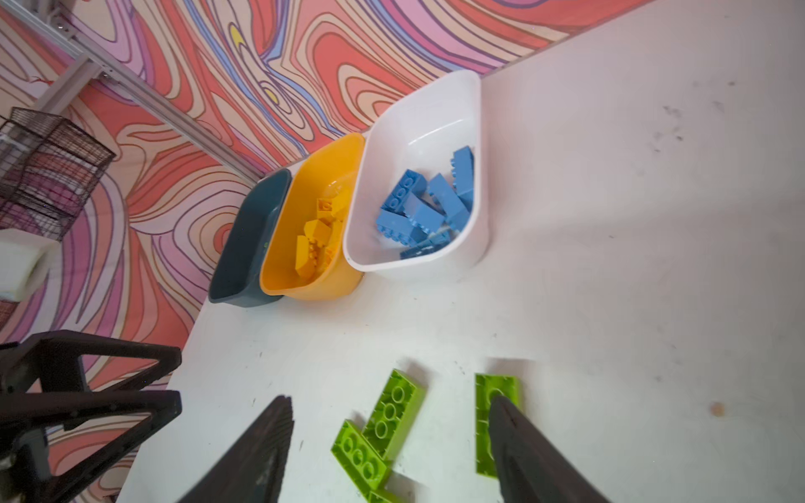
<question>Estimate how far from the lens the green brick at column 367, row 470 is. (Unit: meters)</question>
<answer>0.26 m</answer>
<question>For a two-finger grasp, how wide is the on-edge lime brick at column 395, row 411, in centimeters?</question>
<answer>4 cm</answer>
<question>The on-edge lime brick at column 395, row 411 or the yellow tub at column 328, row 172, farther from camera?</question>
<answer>the yellow tub</answer>
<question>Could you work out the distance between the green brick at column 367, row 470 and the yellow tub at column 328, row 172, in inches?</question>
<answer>16 in</answer>
